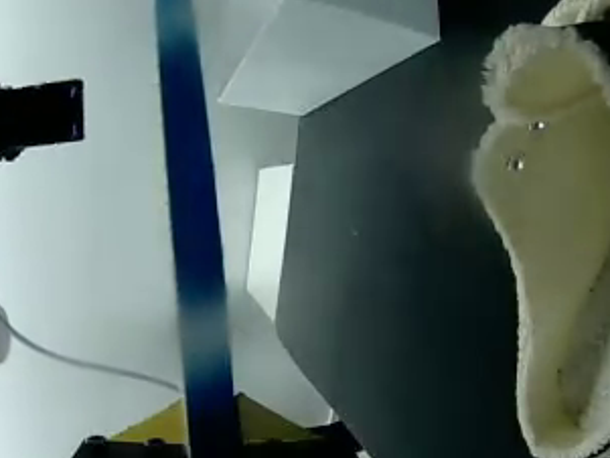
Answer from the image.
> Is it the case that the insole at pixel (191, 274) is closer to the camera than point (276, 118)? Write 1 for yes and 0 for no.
1
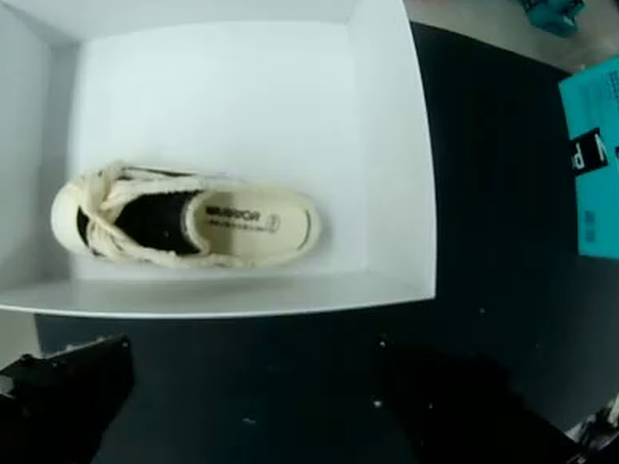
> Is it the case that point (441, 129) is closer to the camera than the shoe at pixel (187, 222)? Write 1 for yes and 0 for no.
0
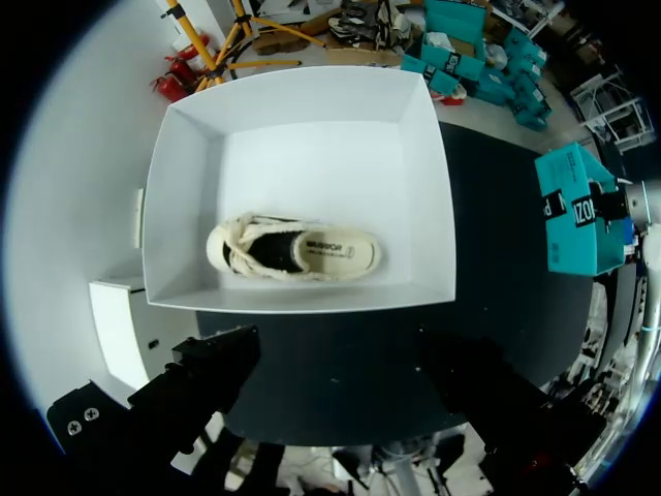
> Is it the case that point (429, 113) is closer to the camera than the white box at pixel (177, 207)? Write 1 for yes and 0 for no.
1
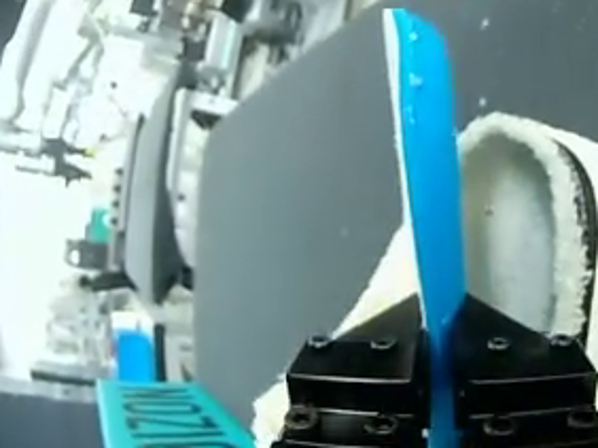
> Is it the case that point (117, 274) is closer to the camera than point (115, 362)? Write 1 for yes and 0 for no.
0
